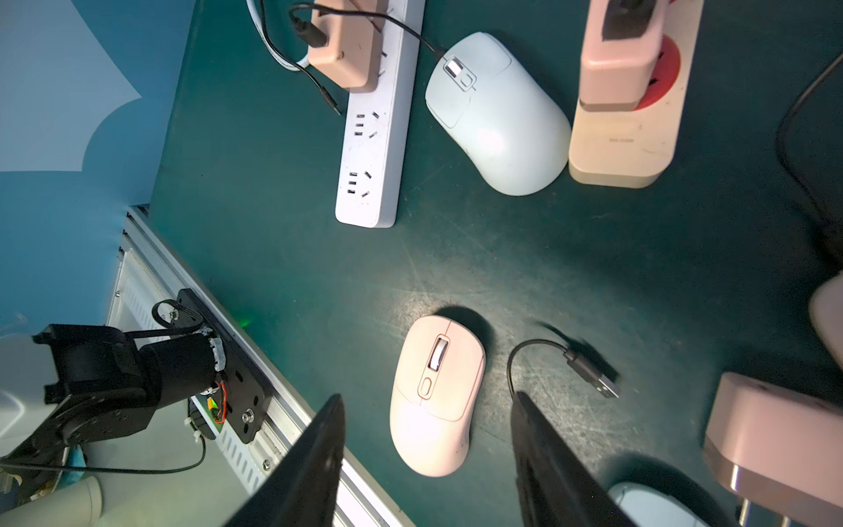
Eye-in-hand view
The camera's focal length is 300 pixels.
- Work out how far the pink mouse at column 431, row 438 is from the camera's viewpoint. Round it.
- Close to 19 cm.
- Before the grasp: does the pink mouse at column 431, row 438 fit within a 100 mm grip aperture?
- yes
